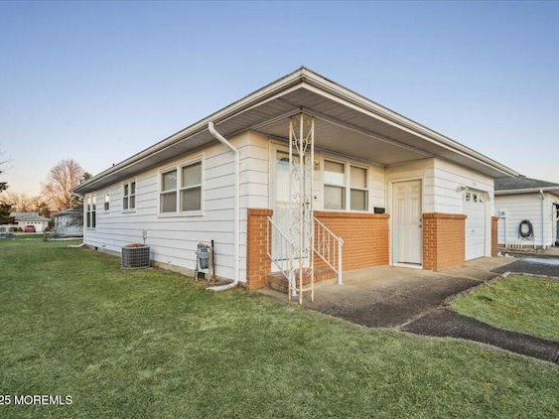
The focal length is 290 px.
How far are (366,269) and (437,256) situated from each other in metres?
1.62

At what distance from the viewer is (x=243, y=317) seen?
3745 millimetres

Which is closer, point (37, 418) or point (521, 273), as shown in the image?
point (37, 418)

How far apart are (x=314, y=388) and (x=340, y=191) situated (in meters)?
5.06

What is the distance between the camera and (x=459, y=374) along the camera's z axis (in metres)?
2.21

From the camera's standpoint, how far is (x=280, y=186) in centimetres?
582

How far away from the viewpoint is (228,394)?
6.74 feet

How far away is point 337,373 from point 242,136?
4.19 m

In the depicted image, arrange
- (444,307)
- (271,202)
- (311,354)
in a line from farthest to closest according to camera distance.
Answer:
1. (271,202)
2. (444,307)
3. (311,354)

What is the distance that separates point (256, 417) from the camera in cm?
180

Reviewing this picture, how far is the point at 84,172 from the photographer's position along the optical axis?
1827 inches

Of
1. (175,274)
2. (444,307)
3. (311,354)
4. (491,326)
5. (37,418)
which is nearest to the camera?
(37,418)

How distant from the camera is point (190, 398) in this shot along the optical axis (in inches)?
79.6

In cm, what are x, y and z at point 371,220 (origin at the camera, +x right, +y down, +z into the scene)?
(232, 28, 718)

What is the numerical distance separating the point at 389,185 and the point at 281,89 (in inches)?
199

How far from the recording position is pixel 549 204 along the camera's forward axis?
13.8 meters

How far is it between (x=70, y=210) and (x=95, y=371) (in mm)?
29630

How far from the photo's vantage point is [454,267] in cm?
718

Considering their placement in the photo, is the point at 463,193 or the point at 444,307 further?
the point at 463,193

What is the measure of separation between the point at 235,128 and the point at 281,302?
3.08m

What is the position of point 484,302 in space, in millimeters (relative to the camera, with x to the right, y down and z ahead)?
(3115, 1408, 4310)

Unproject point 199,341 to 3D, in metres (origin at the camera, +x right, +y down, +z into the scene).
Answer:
(-0.83, 1.36, 3.07)

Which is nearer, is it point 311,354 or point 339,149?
point 311,354
